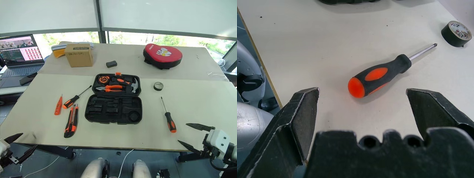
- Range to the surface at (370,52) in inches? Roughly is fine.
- 8 inches
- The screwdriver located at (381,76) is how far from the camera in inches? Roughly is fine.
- 6 inches
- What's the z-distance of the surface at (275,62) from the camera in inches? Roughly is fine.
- 6 inches
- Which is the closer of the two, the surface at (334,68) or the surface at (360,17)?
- the surface at (334,68)
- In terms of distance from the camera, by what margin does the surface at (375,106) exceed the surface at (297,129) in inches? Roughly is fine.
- 4 inches
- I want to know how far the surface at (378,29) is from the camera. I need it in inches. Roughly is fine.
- 9 inches
